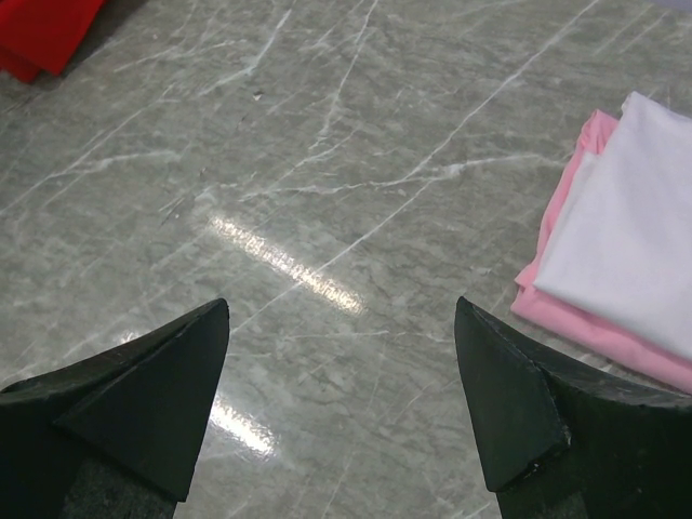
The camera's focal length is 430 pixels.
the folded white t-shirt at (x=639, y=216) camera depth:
12.7 inches
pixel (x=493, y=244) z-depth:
15.0 inches
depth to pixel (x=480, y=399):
4.6 inches
